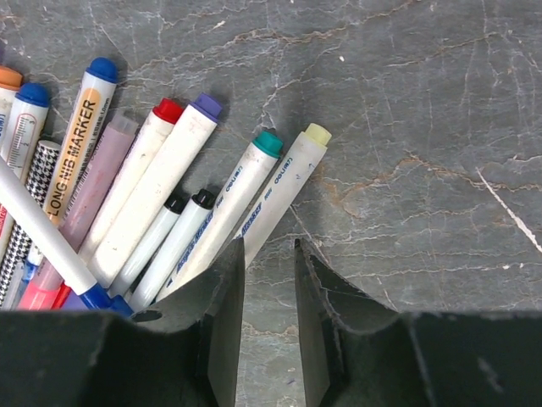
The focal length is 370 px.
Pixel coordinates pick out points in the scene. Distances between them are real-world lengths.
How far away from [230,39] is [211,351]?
0.121 m

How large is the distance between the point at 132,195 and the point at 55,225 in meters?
0.031

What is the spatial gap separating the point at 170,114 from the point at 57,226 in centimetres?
6.6

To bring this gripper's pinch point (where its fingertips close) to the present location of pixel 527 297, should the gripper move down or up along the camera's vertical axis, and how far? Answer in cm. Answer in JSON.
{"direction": "down", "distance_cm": 2.8}

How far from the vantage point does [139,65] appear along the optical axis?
0.148 metres

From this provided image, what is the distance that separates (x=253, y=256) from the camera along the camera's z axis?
0.164 metres

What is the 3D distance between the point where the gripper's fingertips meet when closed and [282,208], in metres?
0.018

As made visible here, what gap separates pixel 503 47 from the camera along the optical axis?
145 millimetres

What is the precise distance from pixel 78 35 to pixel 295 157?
0.100m

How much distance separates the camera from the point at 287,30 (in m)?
0.144

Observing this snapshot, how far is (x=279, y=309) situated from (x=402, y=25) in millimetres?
134

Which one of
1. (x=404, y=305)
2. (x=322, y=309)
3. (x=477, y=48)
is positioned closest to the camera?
(x=322, y=309)

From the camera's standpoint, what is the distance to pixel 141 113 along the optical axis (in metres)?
0.152

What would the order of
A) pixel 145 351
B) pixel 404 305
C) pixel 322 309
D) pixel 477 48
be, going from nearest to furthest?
pixel 145 351 → pixel 322 309 → pixel 477 48 → pixel 404 305

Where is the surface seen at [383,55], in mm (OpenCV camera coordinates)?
(45, -59, 146)

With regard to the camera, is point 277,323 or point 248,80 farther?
point 277,323

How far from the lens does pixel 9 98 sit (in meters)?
0.144

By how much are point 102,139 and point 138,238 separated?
0.043 metres

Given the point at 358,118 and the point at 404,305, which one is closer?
the point at 358,118

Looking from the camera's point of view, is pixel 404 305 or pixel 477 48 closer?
pixel 477 48

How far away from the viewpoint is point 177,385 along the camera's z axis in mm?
57

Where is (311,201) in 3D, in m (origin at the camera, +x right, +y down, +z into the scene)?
(0.018, -0.001, 0.162)

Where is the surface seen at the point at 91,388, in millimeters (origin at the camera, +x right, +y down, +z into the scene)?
(-16, 16, 32)

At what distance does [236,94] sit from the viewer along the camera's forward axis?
15.1 cm

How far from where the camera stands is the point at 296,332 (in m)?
0.179

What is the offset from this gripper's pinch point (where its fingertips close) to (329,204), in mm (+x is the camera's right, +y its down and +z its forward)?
(26, -17, 13)

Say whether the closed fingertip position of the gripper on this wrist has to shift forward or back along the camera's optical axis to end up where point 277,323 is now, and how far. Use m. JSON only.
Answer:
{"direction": "forward", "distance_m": 0.028}
